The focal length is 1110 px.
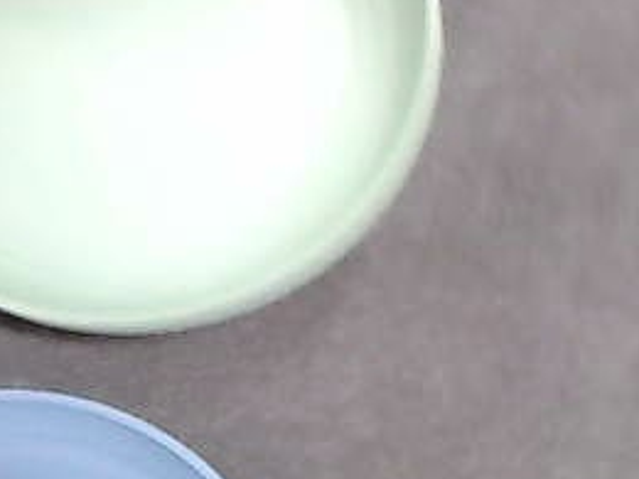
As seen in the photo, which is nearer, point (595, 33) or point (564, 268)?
point (564, 268)

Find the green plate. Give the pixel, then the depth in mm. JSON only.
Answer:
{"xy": [114, 35], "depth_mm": 434}

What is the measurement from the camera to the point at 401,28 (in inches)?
16.61

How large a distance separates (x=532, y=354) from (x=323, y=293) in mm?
73

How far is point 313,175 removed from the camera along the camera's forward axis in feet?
1.302

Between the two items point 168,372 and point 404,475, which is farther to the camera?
point 168,372

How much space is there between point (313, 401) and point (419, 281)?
0.055 m

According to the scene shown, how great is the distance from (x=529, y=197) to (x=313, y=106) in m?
0.085

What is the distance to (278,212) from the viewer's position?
0.389 meters

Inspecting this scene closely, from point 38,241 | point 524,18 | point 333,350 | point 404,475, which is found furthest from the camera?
point 524,18

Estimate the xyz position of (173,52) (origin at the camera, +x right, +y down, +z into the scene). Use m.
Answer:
(-0.055, -0.070, 0.428)

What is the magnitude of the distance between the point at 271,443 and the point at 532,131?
14.6cm

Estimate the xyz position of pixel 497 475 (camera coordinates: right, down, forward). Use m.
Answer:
(0.056, 0.073, 0.342)

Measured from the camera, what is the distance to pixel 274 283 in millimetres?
371

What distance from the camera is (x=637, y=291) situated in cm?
36.8

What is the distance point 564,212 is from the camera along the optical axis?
384 millimetres

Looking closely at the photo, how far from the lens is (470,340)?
1.194ft

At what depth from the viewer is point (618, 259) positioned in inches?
14.72
